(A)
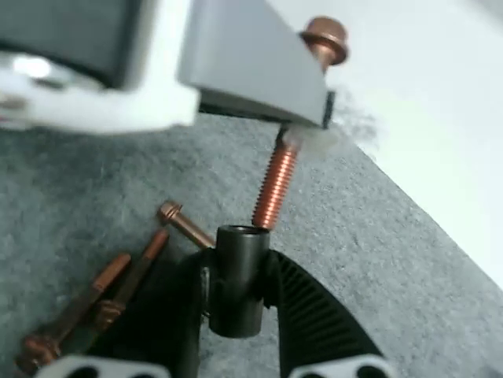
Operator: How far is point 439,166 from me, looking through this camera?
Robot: 43.9 cm
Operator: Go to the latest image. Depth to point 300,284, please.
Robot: 10.8 cm
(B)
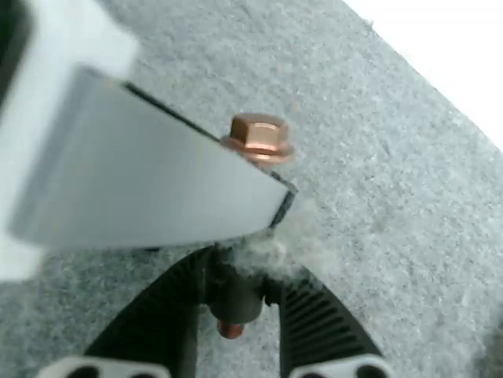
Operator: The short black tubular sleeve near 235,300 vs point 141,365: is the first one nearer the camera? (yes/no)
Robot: no
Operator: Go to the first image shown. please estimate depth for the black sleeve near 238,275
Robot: 10.9 cm
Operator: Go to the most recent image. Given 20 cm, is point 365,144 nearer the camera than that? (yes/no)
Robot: no
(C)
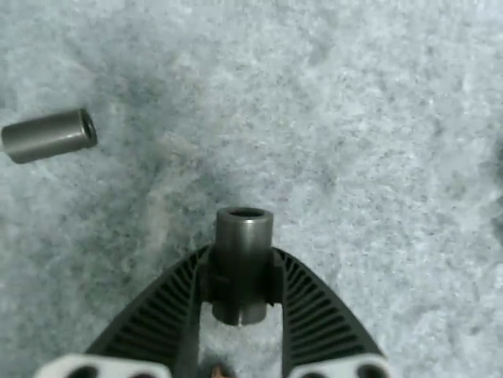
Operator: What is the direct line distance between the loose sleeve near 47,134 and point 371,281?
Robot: 15.2 cm
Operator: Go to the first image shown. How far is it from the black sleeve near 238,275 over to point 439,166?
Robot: 40.4 cm
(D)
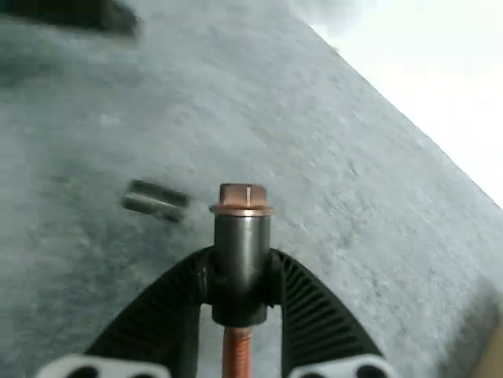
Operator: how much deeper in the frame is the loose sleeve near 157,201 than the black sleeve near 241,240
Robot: 8.6 cm
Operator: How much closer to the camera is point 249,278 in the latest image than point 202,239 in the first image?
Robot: 12.6 cm
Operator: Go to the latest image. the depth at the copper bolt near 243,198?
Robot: 11.8 cm
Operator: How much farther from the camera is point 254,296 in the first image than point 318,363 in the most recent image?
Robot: 3.4 cm
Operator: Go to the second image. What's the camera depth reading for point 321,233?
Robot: 23.1 cm
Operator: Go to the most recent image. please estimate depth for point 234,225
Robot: 11.4 cm
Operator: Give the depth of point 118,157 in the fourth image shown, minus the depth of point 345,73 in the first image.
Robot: -27.0 cm
